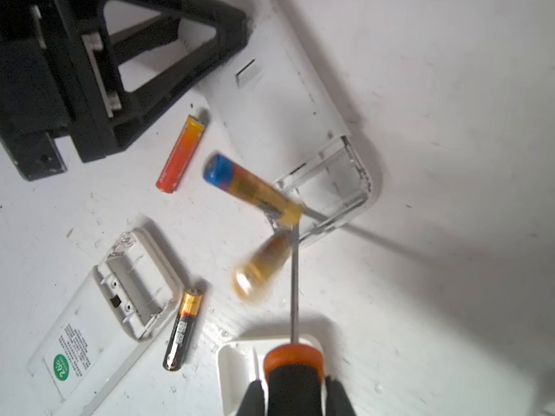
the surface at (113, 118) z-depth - 5 inches
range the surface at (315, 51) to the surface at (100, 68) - 4 inches
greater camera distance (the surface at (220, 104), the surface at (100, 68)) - the surface at (220, 104)
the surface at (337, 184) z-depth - 6 inches
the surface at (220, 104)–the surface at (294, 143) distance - 2 inches
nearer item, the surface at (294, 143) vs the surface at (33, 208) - the surface at (294, 143)
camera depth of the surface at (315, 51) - 6 inches
